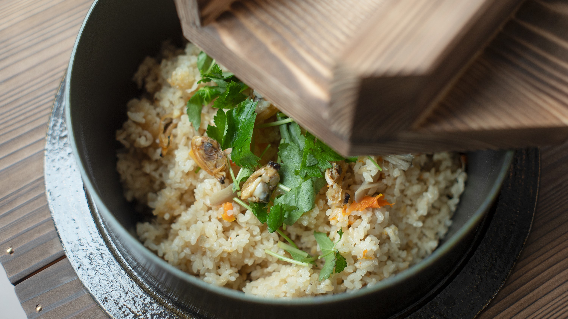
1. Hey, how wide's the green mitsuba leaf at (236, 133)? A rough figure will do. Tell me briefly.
2 centimeters
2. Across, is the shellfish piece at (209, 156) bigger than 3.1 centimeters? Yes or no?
No.
